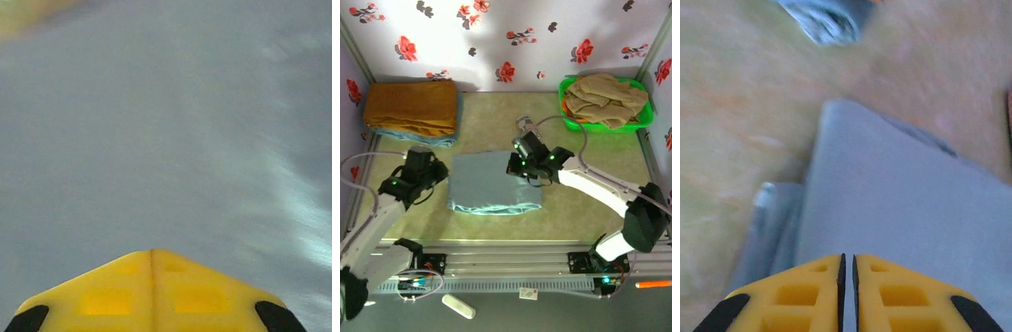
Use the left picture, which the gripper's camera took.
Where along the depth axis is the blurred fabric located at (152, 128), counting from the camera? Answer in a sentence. Along the camera's viewing axis, the blurred fabric located at (152, 128) is 26.4 centimetres out.
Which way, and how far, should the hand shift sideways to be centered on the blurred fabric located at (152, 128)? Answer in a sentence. Laterally, the blurred fabric located at (152, 128) lies away from the gripper tips by 0.3 centimetres to the right.
